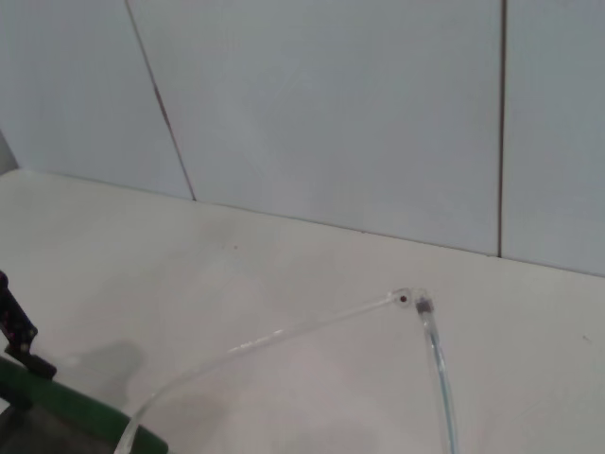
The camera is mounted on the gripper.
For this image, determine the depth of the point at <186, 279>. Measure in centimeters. The camera is 65.0 cm from the point at <186, 279>.
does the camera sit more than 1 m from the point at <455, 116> no
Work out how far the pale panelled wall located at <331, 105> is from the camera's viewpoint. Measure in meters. Estimated at 0.564 m.
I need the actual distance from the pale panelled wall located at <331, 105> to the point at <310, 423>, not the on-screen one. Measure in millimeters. Best guess: 297 mm.
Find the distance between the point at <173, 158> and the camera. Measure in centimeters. Depth: 74.4 cm.
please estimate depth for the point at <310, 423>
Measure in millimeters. 454 mm.
